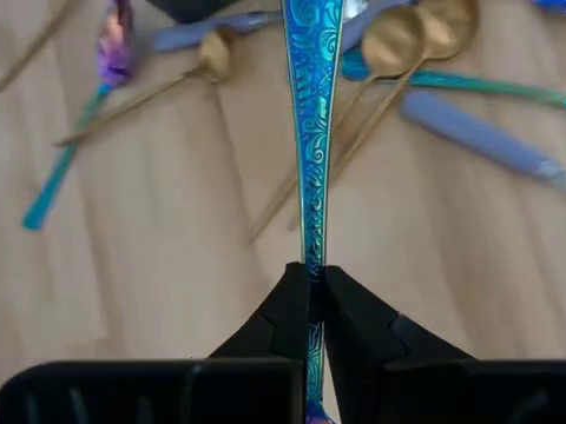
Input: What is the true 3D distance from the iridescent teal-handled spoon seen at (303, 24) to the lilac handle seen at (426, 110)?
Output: Estimated: 16.5 cm.
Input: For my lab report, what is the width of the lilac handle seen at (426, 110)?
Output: Best guess: 1.6 cm.
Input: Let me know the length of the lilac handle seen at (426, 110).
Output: It comes to about 8.5 cm.
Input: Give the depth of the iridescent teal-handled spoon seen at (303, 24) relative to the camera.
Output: It's 9.1 cm away.
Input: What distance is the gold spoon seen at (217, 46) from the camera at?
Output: Estimated at 26.7 cm.
